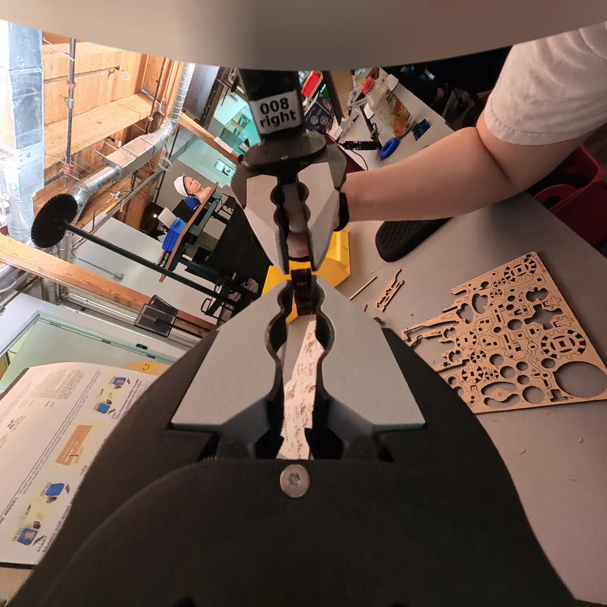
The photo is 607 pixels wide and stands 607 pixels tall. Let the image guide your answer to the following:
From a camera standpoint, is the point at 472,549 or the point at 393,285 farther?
the point at 393,285

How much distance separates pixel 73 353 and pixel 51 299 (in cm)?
93.2

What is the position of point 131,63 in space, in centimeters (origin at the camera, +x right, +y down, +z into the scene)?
(-296.0, -413.7, 438.8)

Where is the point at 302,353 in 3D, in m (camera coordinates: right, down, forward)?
(-0.003, 0.123, 0.623)

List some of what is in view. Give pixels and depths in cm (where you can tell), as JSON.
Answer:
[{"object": "grey table", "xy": [544, 468], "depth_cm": 21.1}, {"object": "instruction sheet", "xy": [49, 443], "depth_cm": 42.5}, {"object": "yellow bin", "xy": [331, 262]}, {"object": "laser-cut wooden sheet", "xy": [512, 335], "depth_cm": 27.2}]

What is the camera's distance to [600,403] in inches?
7.97

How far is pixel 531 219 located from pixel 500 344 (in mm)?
166

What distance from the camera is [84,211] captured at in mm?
4617

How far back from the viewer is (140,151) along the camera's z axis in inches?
179.19

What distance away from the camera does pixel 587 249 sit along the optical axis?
0.255m

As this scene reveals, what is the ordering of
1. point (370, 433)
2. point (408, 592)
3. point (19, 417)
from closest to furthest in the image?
1. point (408, 592)
2. point (370, 433)
3. point (19, 417)

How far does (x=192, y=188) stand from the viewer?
9.632 ft

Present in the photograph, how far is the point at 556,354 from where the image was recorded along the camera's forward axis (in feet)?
0.774

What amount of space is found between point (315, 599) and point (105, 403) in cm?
59.7

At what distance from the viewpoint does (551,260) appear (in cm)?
27.6

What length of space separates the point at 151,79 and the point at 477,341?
7.074m

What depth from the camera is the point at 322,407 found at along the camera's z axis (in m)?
0.073

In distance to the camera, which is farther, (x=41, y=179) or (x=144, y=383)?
(x=41, y=179)
